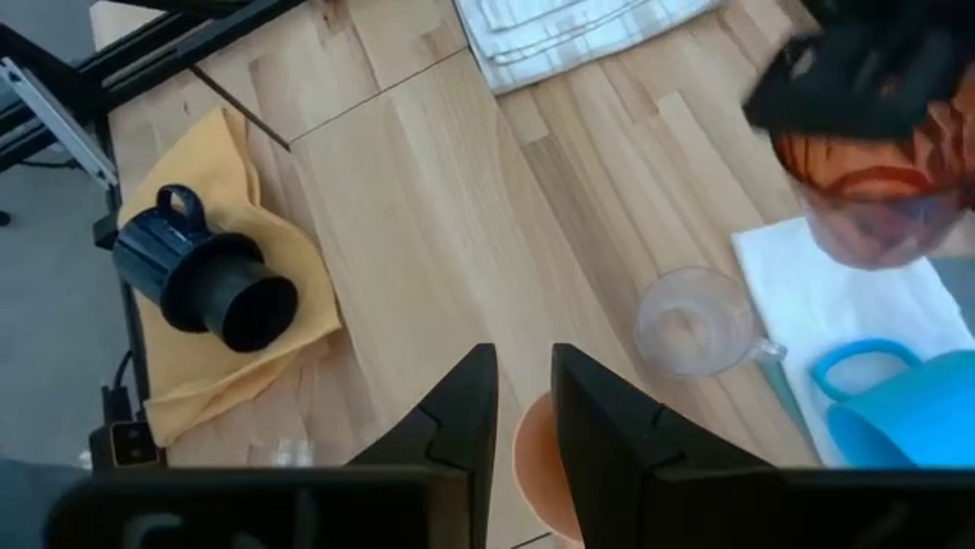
[request] If I slice the image with a vertical cut through the gripper, which piece, right or left, would not contain the black cup at column 249, row 299?
[reply] Right.
[request] Splitting the image down the middle, would the right piece hold more or less of the navy mug at column 165, row 250 than the left piece?
[reply] Less.
[request] Suppose the image is mirrored so that its top and bottom trade places. Is the navy mug at column 165, row 250 then on the left or right side?
[reply] Left.
